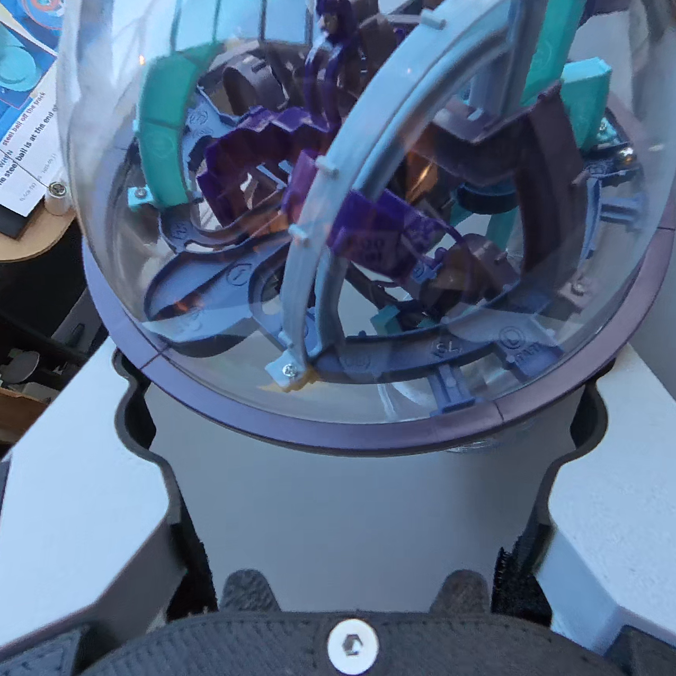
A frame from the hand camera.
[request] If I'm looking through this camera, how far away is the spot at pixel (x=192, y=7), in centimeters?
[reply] 7.8 centimeters.
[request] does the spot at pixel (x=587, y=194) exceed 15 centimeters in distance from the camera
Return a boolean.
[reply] False
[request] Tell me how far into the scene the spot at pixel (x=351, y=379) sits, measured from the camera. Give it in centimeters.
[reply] 9.2 centimeters.
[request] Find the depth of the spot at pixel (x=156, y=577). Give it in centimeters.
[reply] 6.8 centimeters.
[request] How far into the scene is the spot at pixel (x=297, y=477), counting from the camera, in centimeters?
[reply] 25.0 centimeters.
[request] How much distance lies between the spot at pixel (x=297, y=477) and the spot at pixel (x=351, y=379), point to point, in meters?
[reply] 0.177 meters.
